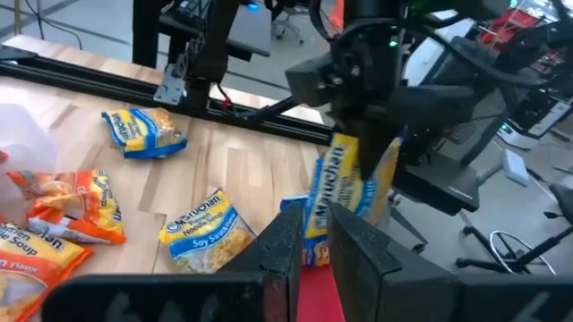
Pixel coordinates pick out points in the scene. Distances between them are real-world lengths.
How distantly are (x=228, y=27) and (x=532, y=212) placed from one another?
11.010 ft

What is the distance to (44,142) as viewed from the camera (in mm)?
464

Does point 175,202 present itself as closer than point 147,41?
Yes

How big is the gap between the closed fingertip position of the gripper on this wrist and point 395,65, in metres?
0.199

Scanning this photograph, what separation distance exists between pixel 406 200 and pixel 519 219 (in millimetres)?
1236

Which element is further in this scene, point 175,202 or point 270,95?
point 270,95

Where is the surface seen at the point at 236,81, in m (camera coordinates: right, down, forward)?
(-0.481, -0.755, 2.665)

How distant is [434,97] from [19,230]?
435 millimetres

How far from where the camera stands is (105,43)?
8.025 feet

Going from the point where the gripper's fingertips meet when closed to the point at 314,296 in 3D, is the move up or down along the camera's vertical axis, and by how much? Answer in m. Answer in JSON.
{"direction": "down", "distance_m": 0.177}

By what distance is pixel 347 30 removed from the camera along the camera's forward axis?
0.824ft

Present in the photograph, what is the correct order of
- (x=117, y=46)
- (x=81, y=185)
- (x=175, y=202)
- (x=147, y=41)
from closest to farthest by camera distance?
(x=81, y=185)
(x=175, y=202)
(x=147, y=41)
(x=117, y=46)

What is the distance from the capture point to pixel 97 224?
36.6 cm

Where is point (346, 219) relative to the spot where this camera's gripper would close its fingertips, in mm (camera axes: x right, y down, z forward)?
(7, -2, -22)

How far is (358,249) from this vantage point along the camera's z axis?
0.071m

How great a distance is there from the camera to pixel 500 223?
2383 mm

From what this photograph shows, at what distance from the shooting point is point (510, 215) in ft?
8.388

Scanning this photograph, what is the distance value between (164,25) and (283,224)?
99.2cm

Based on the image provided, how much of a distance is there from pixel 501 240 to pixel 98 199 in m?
2.440

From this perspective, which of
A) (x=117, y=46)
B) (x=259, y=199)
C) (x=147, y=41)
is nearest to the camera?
(x=259, y=199)

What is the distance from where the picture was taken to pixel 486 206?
2515 millimetres

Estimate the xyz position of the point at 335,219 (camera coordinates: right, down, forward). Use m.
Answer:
(0.014, 0.017, 0.090)

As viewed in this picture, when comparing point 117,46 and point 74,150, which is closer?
point 74,150

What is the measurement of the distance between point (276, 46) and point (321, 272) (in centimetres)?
372.1

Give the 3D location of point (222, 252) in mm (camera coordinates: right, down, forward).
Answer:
(-91, 122, 396)

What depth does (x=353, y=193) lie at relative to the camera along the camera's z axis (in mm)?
319

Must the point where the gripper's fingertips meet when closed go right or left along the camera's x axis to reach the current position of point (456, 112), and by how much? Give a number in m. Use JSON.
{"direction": "right", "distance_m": 0.119}
